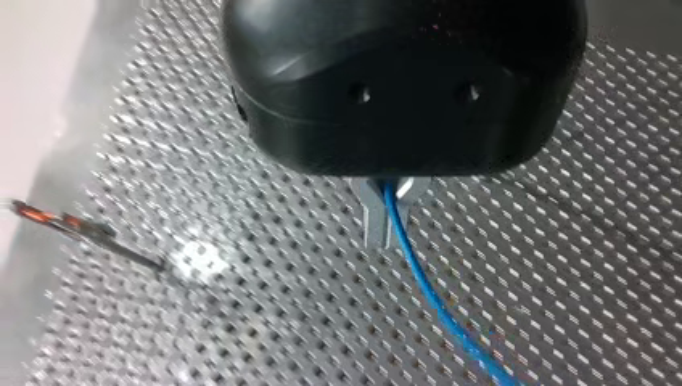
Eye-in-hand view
From where the picture was taken, pixel 322,349 is about 410 mm away.
The distance separating pixel 240,336 and pixel 127,336 is roughly 95 mm.
Pixel 203,369 lies at a distance from pixel 457,240 of about 241 mm.
The Euclidean distance from pixel 21,188 to pixel 322,349 measures 317 mm.
From the lens, pixel 127,336 is about 413 mm away.
The camera is separated from pixel 21,188 by 457 mm.
The z-distance from the camera to pixel 240,336 is 411 mm.
The camera is separated from pixel 203,369 by 404 mm.
